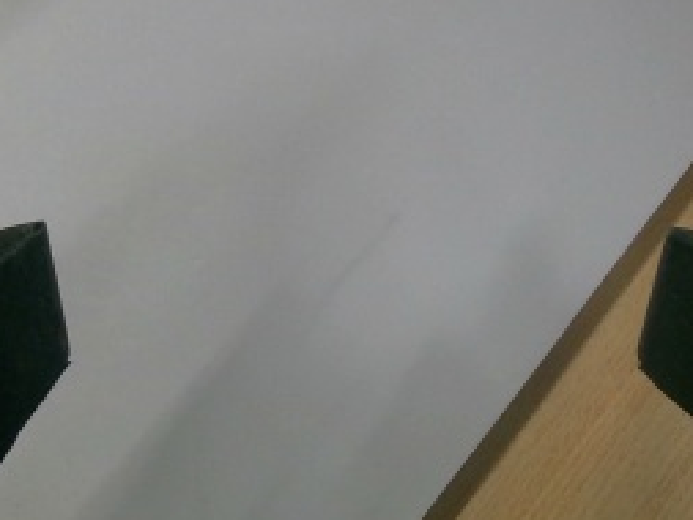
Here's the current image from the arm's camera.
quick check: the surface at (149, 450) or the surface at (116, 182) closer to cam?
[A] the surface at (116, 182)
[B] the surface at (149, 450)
B

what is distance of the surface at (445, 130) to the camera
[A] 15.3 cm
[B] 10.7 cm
A

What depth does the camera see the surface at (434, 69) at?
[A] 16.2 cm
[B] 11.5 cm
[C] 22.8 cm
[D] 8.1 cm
A

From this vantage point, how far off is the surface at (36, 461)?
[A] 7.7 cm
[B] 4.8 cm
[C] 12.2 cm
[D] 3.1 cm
C

